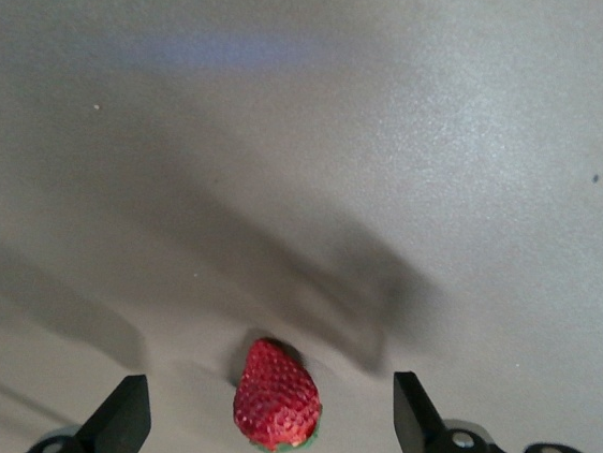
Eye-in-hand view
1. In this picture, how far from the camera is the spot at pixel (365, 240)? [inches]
Roughly 5.6 inches from the viewpoint.
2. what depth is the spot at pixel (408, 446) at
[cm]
Approximately 12.9 centimetres.
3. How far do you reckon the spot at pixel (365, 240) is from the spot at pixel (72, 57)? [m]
Close to 0.106 metres.
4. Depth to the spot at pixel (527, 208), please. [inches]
Somewhere near 5.3 inches.
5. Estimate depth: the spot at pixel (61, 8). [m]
It's roughly 0.117 metres from the lens.
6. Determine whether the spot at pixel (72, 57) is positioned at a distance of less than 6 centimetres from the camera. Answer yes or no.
No
